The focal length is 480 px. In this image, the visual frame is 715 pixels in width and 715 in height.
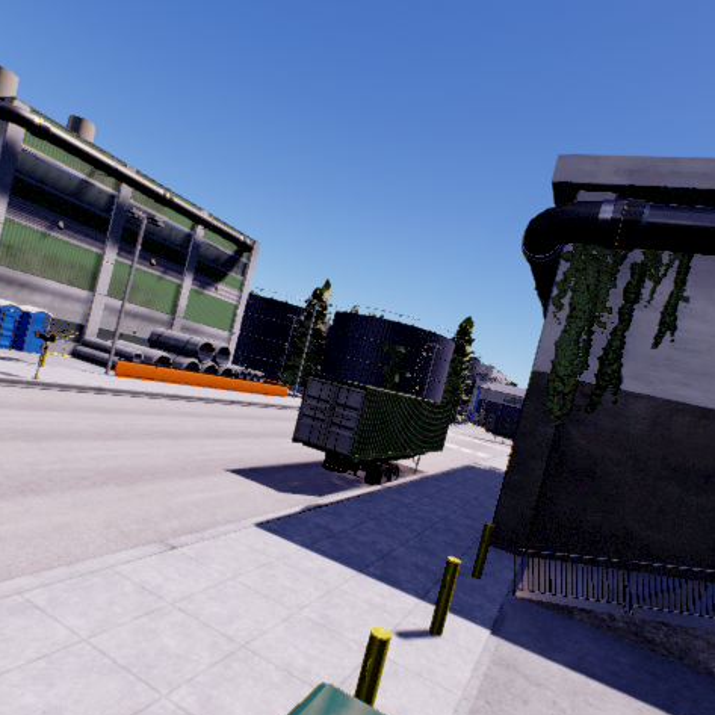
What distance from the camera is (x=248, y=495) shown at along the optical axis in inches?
512

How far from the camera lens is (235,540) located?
899 centimetres

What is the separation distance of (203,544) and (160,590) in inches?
72.4

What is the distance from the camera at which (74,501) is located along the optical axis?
9670 millimetres

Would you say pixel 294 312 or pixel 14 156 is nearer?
pixel 14 156

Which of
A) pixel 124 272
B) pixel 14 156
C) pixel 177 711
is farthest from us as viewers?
pixel 124 272

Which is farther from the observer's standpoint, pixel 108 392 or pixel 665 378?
pixel 108 392

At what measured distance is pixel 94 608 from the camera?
5.82 m

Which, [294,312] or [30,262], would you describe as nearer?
[30,262]

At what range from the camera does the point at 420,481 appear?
65.5ft

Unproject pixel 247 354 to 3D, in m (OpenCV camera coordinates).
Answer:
(-16.23, -0.18, 71.41)

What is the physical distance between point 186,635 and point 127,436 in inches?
475

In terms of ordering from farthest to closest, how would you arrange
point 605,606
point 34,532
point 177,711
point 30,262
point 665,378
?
point 30,262
point 665,378
point 605,606
point 34,532
point 177,711

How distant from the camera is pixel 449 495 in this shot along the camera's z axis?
18.6 metres

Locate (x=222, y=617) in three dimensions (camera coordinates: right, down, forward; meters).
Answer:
(-1.80, 3.50, 6.29)

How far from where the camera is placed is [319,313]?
71666mm

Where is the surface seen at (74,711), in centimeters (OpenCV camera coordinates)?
(-256, 322, 421)

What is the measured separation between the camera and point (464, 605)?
8.58 meters

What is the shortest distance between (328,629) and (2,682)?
3.79 m

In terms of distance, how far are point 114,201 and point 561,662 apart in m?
40.7

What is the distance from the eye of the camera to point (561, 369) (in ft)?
41.4

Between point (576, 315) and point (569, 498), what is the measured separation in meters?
4.88

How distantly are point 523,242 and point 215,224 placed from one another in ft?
118
